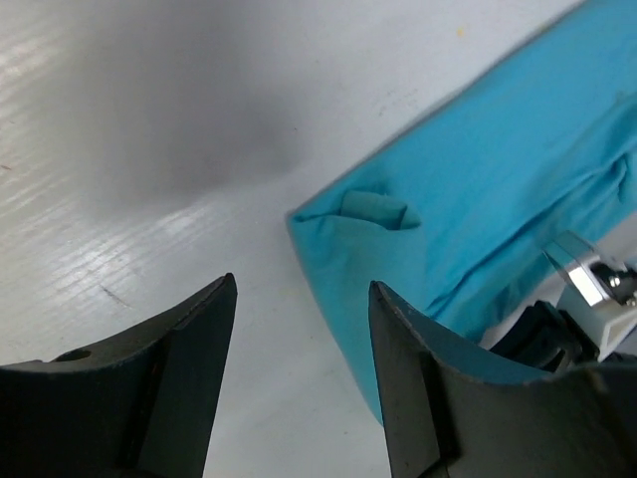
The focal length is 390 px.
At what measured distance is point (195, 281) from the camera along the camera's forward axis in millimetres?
199

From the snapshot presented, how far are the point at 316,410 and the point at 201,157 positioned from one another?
20.6 cm

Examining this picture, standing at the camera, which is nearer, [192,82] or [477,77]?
[192,82]

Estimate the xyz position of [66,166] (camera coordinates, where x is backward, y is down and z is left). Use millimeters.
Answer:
(-152, -29, 99)

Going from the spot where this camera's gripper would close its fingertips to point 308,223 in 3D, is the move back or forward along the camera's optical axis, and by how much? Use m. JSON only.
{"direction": "forward", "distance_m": 0.057}

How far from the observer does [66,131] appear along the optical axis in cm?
14.7

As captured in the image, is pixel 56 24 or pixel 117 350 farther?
pixel 56 24

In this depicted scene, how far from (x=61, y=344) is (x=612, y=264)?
315mm

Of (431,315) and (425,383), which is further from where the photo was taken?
(431,315)

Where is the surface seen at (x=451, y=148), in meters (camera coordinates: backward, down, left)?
(-0.234, -0.056, -0.081)

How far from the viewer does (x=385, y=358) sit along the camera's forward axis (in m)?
0.115

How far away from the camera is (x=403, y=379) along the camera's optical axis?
0.091 metres

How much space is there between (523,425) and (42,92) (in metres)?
0.173

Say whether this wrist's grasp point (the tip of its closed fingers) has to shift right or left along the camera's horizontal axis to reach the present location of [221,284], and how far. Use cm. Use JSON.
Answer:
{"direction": "left", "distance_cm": 2.7}

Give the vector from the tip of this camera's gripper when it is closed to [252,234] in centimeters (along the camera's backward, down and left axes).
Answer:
(-5.3, -2.1, 2.8)

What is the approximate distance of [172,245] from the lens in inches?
7.30

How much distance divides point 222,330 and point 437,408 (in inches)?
3.19

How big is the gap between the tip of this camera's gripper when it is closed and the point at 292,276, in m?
0.077

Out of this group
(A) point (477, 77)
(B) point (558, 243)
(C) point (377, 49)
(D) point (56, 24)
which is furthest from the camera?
(B) point (558, 243)

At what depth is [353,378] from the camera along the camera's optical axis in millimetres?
291

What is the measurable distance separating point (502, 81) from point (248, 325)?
0.680 ft

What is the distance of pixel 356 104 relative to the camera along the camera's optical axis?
0.197 m

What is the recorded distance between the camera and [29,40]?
132 mm

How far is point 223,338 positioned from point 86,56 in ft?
0.372

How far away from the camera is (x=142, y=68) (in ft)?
0.491

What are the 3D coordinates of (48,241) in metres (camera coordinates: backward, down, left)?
(-0.160, 0.000, 0.112)

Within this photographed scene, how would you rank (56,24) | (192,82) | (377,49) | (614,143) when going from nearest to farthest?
(56,24) → (192,82) → (377,49) → (614,143)
